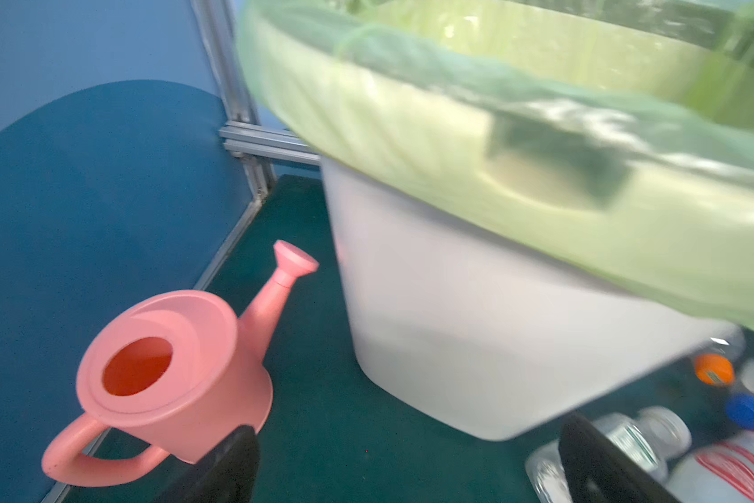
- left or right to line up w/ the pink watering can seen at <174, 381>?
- left
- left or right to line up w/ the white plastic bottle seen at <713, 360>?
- right
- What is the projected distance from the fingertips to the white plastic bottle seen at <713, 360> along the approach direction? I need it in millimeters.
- approximately 195 mm
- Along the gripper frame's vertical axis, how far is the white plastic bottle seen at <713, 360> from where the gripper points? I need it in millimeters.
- down 159 mm
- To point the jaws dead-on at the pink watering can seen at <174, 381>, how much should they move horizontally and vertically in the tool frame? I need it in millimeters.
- left 148 mm; down 63 mm
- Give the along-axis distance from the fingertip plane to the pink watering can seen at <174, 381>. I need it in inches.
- approximately 3.3 in
